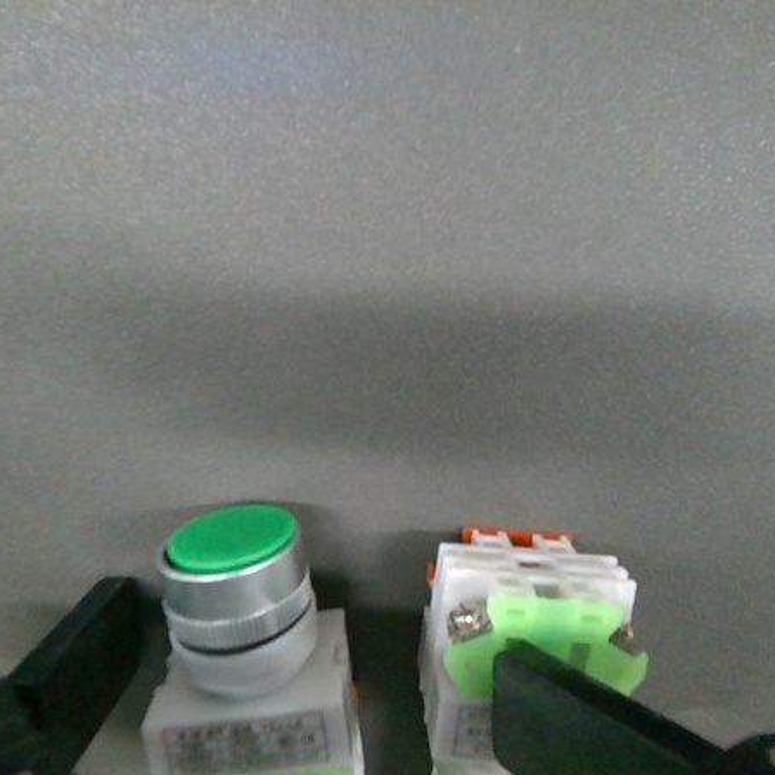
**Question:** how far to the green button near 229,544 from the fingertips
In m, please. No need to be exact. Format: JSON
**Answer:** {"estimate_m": 0.06}

